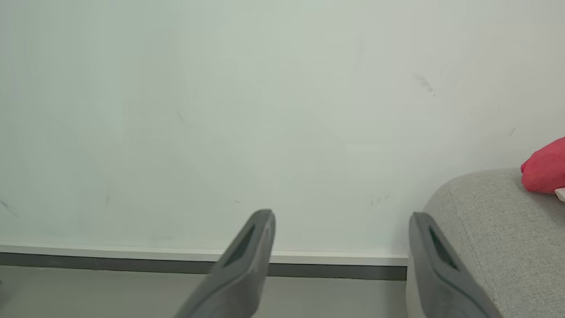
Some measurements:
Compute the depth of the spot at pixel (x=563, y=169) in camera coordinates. Relative to the camera, the spot at pixel (x=563, y=169) sits at a depth of 0.290 m.
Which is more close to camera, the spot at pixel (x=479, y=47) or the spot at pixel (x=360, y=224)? Of the spot at pixel (x=479, y=47) and the spot at pixel (x=360, y=224), the shallower in depth is the spot at pixel (x=479, y=47).
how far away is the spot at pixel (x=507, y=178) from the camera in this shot In this image, the depth of the spot at pixel (x=507, y=178) is roughly 0.393 m.
